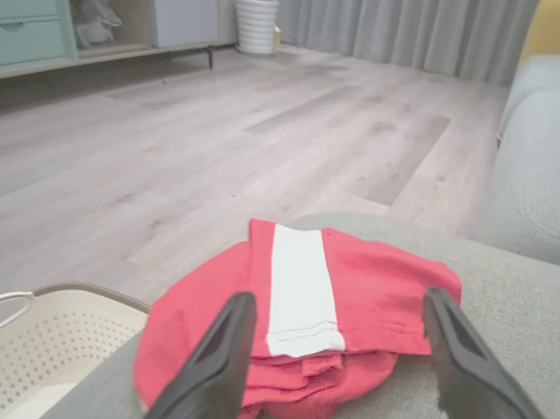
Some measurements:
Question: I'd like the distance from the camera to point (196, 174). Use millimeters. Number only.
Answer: 1422

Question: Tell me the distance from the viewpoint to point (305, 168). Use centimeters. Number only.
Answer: 151.9

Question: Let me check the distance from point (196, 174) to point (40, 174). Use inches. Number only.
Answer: 17.8

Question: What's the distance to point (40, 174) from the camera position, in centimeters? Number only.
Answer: 137.1

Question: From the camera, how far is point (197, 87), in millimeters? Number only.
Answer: 2408

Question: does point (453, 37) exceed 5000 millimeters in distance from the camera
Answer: nope

